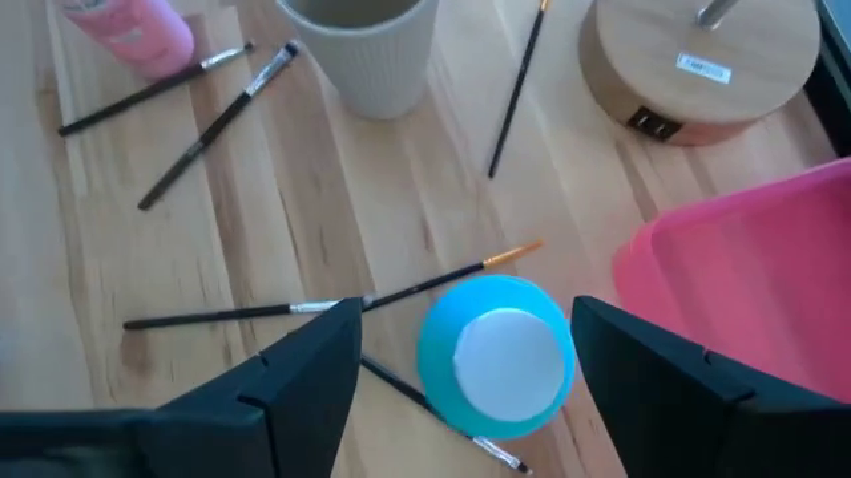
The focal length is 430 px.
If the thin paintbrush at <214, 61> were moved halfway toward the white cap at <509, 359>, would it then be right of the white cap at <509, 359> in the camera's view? no
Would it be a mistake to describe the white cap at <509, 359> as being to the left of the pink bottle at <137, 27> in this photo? yes
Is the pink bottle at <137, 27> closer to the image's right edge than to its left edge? no
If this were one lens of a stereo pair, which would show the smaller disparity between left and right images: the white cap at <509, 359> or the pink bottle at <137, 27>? the pink bottle
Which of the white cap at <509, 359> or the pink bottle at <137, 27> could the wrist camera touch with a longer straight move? the pink bottle
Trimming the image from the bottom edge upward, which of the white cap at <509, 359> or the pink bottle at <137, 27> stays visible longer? the pink bottle
